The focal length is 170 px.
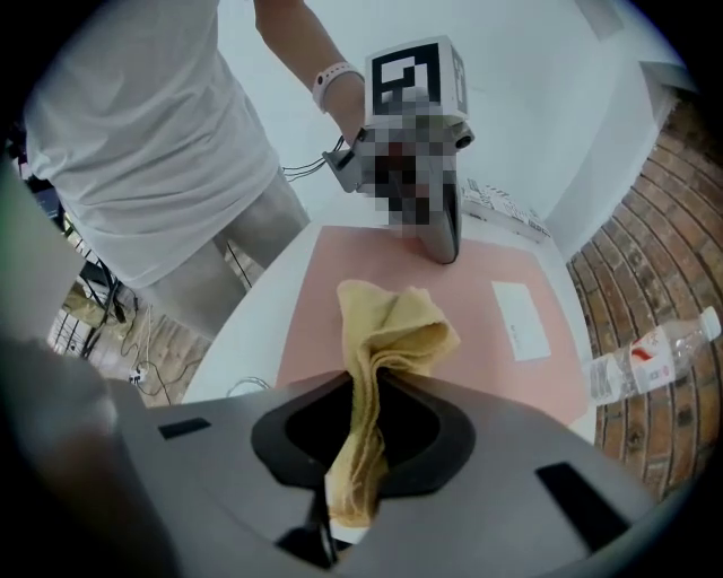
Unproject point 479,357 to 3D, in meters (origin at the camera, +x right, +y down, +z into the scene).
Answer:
(0.095, 0.059, 0.120)

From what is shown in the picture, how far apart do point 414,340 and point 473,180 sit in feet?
1.804

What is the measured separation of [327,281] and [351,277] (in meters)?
0.024

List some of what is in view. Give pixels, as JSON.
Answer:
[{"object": "cloth", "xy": [356, 474]}]

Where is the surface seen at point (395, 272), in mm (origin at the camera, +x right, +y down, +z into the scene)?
(31, -14, 169)

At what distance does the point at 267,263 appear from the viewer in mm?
390

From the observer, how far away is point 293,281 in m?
0.229

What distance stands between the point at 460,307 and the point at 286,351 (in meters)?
0.156

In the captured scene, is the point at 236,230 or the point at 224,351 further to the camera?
the point at 236,230

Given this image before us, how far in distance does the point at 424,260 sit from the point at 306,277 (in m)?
0.125

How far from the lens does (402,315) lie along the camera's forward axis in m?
0.120

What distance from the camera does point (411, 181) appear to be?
0.121 meters

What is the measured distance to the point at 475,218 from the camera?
1.134 feet

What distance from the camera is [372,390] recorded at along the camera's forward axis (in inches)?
3.85

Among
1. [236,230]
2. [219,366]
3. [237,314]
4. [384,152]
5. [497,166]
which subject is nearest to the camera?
[384,152]

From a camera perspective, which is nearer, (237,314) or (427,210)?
(427,210)

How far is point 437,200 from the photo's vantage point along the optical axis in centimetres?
12.9

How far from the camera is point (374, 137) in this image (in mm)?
106
